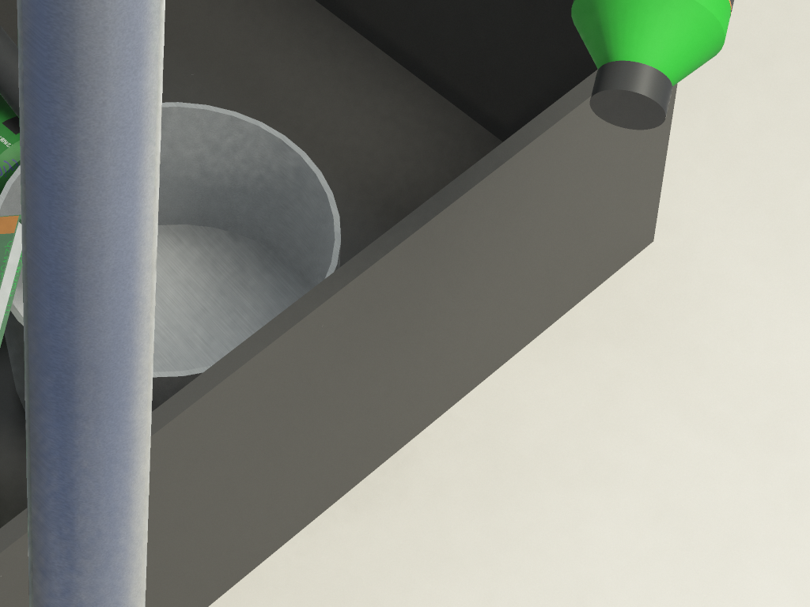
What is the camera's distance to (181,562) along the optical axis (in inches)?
49.36

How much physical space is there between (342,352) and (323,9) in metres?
0.347

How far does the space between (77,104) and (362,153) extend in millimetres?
738

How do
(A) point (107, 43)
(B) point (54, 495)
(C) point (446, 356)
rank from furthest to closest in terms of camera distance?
(C) point (446, 356) > (B) point (54, 495) > (A) point (107, 43)

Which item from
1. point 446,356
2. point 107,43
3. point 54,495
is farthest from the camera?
point 446,356

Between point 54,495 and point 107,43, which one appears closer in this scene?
point 107,43

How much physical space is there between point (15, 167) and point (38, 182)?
1.983 ft

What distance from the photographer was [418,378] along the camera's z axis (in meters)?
1.327

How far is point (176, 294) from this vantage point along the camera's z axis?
4.614ft

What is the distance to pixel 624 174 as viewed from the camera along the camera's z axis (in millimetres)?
1365

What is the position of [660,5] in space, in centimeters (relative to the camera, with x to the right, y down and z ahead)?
(9.8, -11.4, 104.0)

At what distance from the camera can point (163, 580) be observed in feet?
4.104

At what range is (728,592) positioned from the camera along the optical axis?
1316 millimetres

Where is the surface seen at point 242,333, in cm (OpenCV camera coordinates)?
(-8.3, 1.6, 139.2)

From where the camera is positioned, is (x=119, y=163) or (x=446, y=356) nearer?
(x=119, y=163)

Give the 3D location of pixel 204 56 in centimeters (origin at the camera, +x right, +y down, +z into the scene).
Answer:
(-11.2, -13.8, 151.5)

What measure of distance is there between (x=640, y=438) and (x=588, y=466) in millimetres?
32

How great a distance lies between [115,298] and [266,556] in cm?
53.3

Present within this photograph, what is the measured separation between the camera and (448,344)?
1330 millimetres

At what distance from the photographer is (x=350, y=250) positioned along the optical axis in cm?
143.4

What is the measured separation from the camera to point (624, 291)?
1426 millimetres

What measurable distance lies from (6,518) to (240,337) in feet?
0.504

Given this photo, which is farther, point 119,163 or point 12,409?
point 12,409
